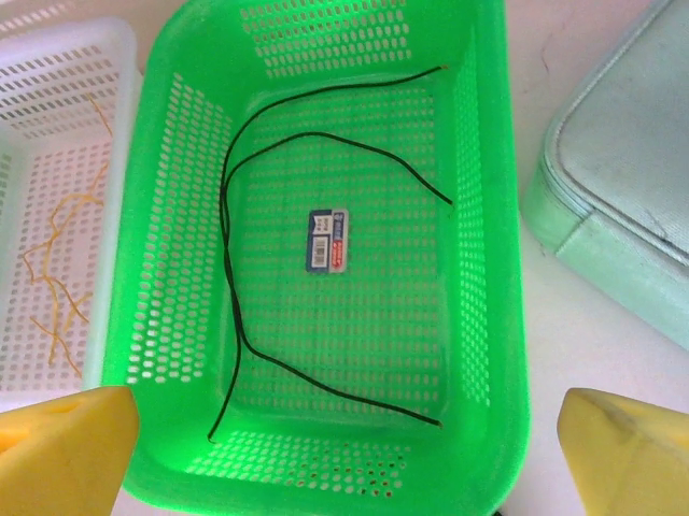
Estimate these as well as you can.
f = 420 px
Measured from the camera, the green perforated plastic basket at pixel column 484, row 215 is 243mm away.
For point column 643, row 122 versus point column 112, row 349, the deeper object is point column 112, row 349.
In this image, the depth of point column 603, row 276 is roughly 274mm.
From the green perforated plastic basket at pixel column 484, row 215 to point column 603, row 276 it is 101mm.
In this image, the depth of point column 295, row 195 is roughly 375mm.
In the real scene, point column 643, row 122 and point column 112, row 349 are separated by 348mm, point to point.
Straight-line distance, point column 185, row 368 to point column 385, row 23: 317mm.
